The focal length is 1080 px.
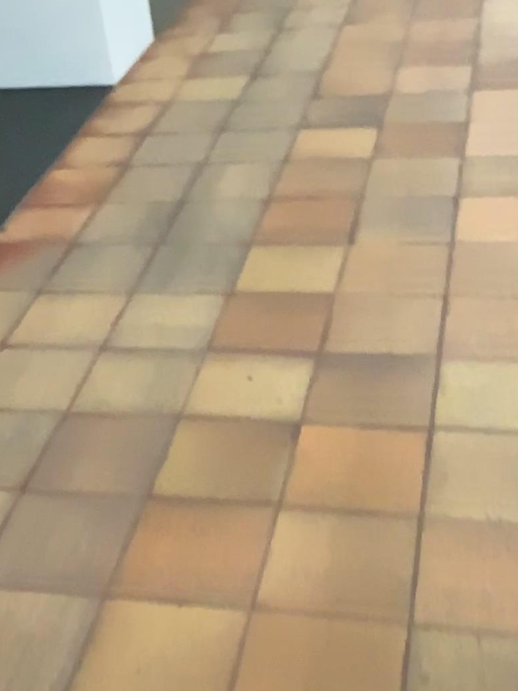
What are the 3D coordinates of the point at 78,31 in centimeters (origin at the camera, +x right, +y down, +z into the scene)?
(-63, -110, 380)

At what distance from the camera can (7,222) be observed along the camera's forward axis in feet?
9.99

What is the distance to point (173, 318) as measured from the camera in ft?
8.26

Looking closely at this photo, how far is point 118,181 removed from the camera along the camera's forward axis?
3.21m

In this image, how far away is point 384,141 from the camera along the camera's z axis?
10.6ft

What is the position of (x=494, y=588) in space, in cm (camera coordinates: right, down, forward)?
(38, 39, 173)

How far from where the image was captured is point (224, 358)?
2.35 meters

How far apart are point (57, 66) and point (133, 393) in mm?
1989

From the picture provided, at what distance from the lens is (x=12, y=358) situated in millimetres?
2433

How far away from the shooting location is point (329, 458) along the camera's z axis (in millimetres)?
2028

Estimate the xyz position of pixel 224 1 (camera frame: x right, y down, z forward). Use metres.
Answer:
(-0.15, -1.48, 4.71)

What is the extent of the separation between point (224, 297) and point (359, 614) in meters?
1.05

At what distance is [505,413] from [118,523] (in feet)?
2.53

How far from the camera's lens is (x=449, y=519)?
1872mm

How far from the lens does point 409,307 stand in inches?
96.7
